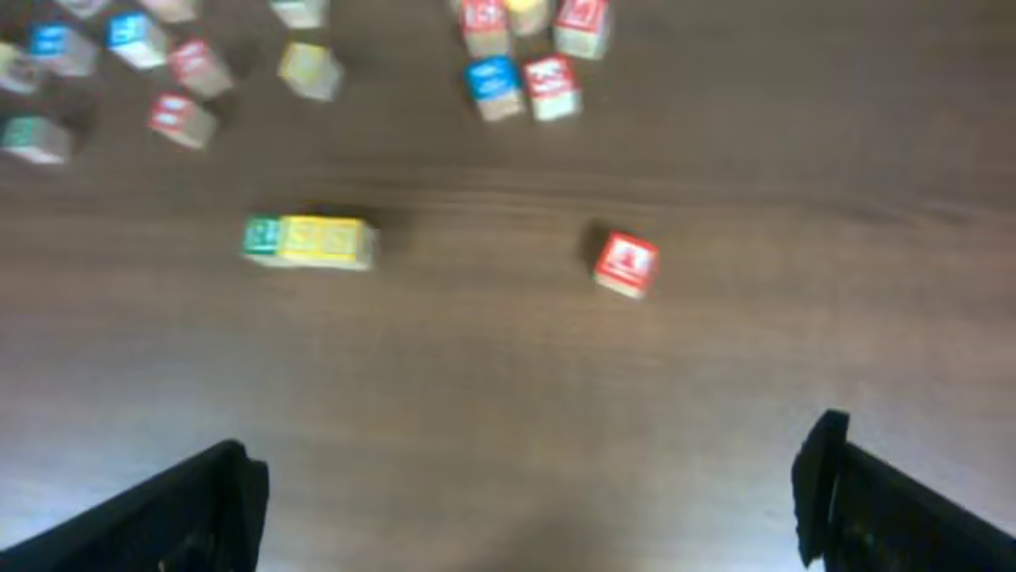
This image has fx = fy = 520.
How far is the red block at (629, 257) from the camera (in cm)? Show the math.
True size ≈ 3.8 cm
Edge pixels: (616, 292), (637, 238)
Size in pixels = sqrt((637 - 616)^2 + (292 - 238)^2) = 58 px
Depth = focal length * true size / size in pixels = 520 * 3.8 / 58 = 34.1 cm
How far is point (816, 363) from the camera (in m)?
0.332
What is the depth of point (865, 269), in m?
0.340
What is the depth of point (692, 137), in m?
0.380
